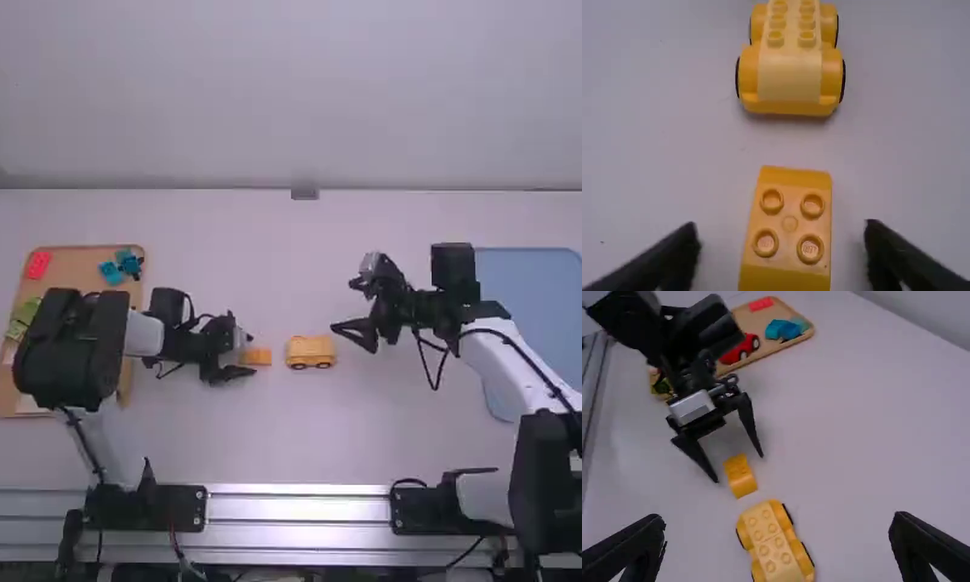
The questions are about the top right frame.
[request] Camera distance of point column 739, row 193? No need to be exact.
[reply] about 120 mm
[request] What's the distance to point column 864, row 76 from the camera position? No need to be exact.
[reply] about 165 mm
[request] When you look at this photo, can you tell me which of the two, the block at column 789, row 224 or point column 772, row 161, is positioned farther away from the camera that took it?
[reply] point column 772, row 161
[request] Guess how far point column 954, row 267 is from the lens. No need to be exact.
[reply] about 101 mm
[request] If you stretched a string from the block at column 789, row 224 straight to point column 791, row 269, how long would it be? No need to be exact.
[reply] about 15 mm
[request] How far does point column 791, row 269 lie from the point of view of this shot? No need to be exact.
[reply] about 80 mm
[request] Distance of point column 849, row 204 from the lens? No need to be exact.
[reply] about 116 mm
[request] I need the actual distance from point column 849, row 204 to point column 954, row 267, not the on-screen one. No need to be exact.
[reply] about 50 mm
